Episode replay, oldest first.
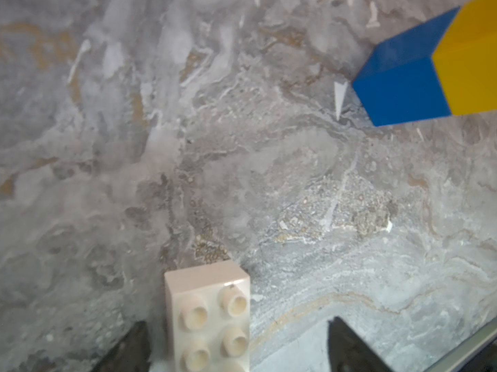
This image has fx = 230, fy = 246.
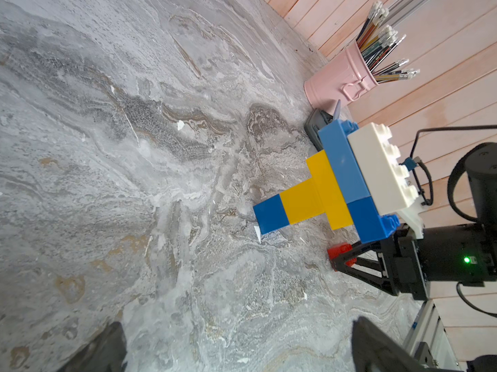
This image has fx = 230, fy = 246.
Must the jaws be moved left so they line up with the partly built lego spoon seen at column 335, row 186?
nope

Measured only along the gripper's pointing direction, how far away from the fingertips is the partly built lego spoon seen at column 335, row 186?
4.1 inches

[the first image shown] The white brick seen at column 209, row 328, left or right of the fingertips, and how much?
0.5 inches left

